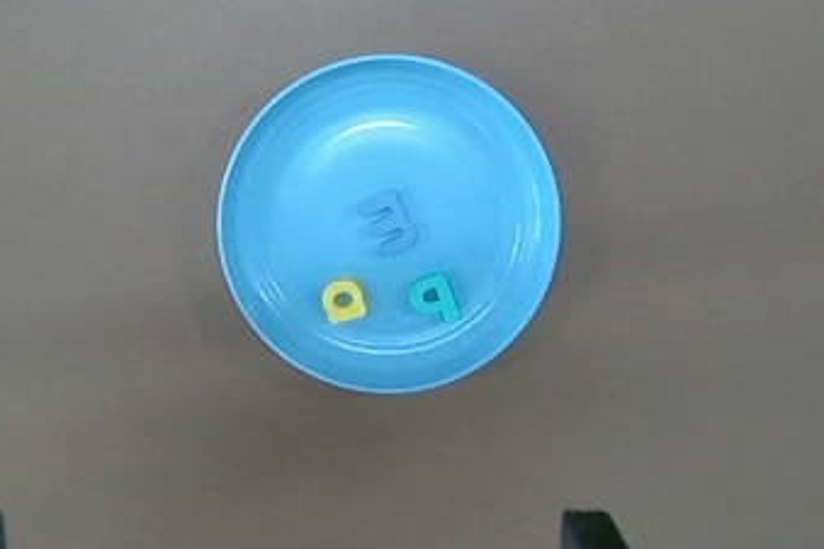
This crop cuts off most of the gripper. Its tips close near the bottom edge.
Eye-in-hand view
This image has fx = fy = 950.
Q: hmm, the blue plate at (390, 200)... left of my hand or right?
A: right
